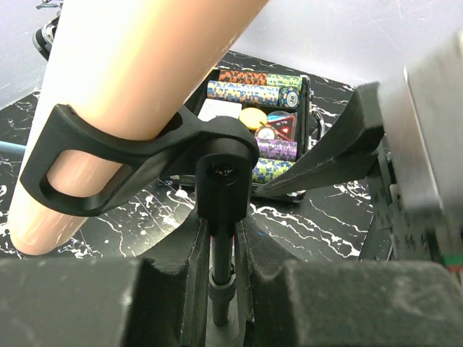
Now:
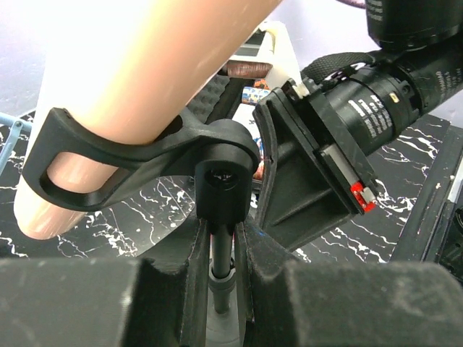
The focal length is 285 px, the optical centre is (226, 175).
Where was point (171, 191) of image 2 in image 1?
[140, 197]
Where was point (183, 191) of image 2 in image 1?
[152, 196]
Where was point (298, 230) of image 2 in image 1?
hidden
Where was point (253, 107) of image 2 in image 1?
[220, 101]
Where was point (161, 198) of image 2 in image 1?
[129, 205]
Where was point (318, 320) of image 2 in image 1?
on the gripper
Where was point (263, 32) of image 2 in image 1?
hidden
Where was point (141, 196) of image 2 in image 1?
hidden
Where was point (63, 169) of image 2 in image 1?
moved
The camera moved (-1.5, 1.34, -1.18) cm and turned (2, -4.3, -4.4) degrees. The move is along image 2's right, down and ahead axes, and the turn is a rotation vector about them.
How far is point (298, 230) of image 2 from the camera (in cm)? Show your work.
Match in image 1: hidden, so can't triangulate
Depth by eye ≈ 20.0 cm
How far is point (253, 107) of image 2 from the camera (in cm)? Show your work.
Match in image 1: (220, 101)
Lens distortion: small
Corrected for the turn = (220, 101) rotated by (-2, 4.3, 4.4) degrees = (247, 112)
Shift in x = 247 - 253 = -6 px, too small to triangulate
Depth by eye ≈ 54.6 cm
